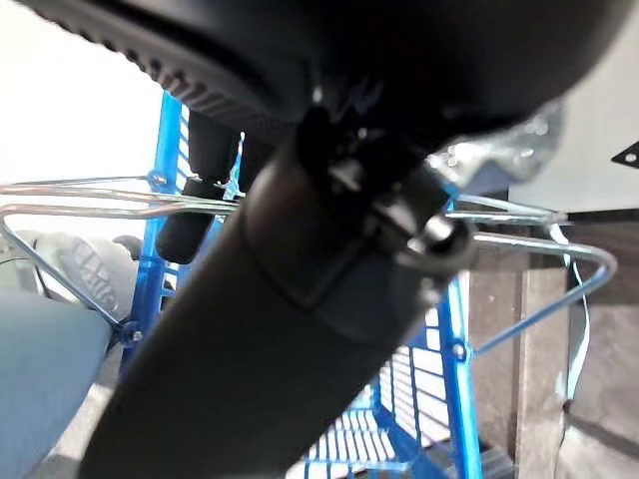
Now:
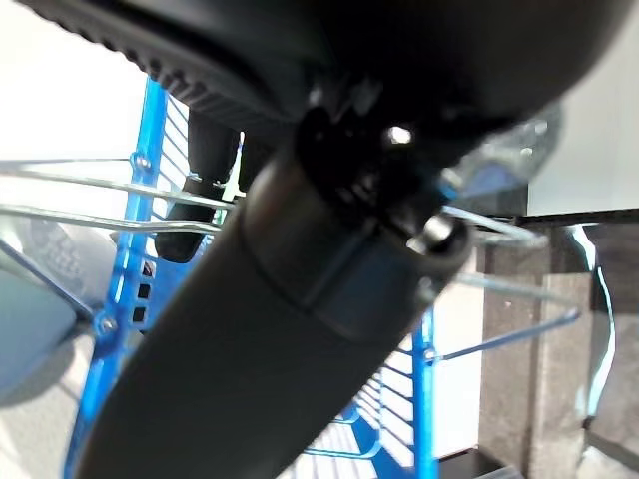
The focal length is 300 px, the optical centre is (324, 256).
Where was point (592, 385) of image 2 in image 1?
[570, 371]
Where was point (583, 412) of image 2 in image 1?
[563, 396]
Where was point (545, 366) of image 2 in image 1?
[527, 354]
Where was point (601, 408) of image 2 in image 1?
[579, 392]
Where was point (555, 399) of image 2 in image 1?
[537, 384]
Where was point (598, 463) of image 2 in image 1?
[578, 442]
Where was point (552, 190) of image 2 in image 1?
[530, 193]
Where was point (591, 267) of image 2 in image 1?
[567, 263]
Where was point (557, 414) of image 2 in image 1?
[539, 398]
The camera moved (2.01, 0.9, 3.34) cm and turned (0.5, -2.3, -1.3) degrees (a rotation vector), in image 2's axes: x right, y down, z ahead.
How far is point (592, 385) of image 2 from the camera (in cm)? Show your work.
Same point in image 1: (570, 371)
Lens distortion: small
Without the rotation = (570, 371) rotated by (-0.5, 2.3, 1.3) degrees = (589, 384)
Parallax in x = 589 - 592 = -3 px, too small to triangulate
Depth ≈ 64.5 cm
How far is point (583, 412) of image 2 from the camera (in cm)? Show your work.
Same point in image 1: (563, 396)
Lens distortion: small
Without the rotation = (563, 396) rotated by (-0.5, 2.3, 1.3) degrees = (581, 410)
Parallax in x = 581 - 583 = -2 px, too small to triangulate
Depth ≈ 64.0 cm
